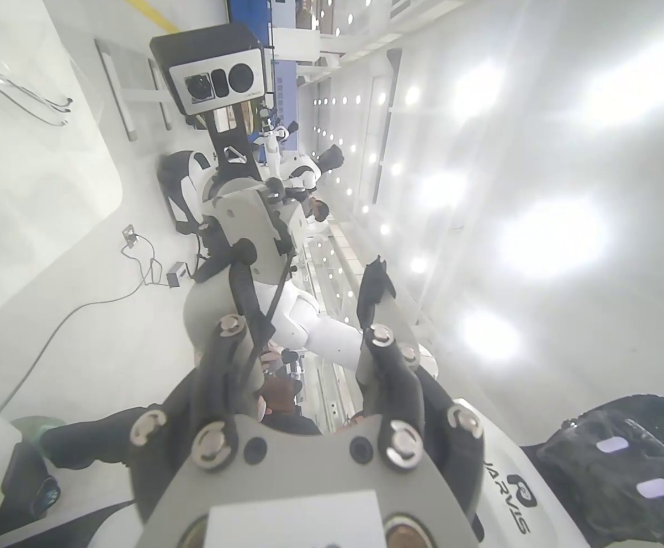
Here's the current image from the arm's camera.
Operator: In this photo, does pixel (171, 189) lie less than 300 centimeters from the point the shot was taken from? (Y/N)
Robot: Y.
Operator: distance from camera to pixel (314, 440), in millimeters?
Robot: 60
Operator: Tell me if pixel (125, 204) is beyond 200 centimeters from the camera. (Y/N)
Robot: N.
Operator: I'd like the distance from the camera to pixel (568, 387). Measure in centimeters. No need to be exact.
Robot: 343
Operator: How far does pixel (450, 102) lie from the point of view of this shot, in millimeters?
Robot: 4560
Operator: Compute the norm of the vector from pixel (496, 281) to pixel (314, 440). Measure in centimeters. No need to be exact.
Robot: 484
